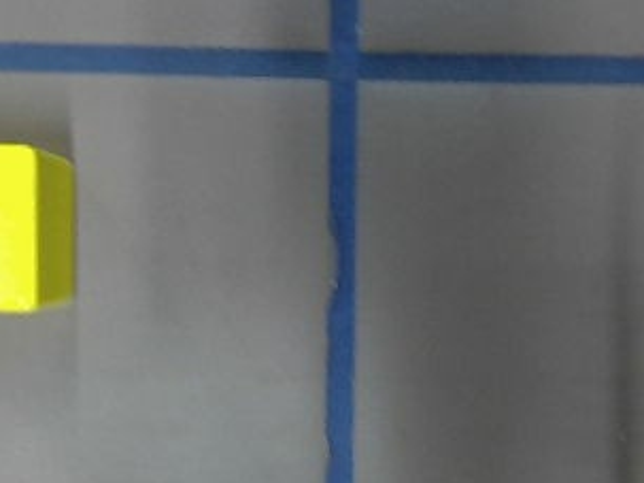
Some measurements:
the spot at pixel [468, 439] z distance from camera: 14.2 inches.
the spot at pixel [64, 211] z distance from camera: 13.6 inches.
the spot at pixel [98, 475] z distance from camera: 14.2 inches.
the spot at pixel [428, 239] z distance from camera: 14.1 inches.
the spot at pixel [190, 98] z distance from camera: 14.1 inches.
